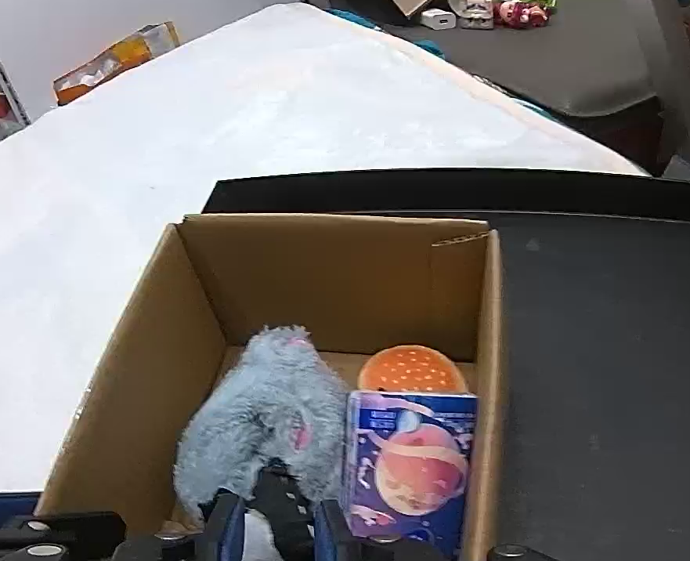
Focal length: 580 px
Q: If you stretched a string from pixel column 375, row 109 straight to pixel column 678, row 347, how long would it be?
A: 33.7 centimeters
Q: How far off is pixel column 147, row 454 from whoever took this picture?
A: 24.2 centimeters
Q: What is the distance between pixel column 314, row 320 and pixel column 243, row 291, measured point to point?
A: 4.2 centimeters
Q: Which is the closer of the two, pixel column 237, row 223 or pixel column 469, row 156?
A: Pixel column 237, row 223
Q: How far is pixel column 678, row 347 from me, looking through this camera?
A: 30.2 centimeters
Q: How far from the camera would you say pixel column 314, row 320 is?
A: 31.8 centimeters
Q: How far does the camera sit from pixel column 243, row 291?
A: 31.1 centimeters
